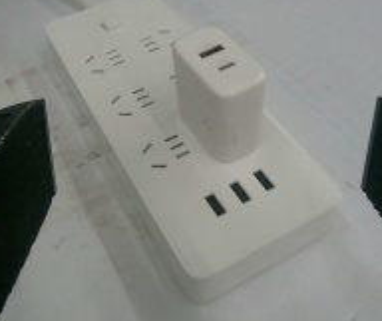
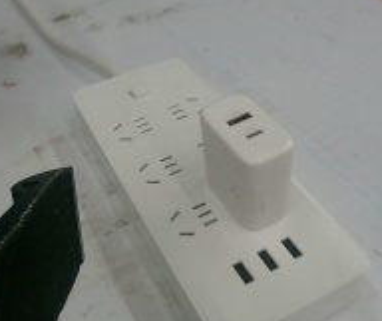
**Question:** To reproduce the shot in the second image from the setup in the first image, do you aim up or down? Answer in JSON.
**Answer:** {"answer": "up"}

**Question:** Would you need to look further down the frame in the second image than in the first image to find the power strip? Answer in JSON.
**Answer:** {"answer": "yes"}

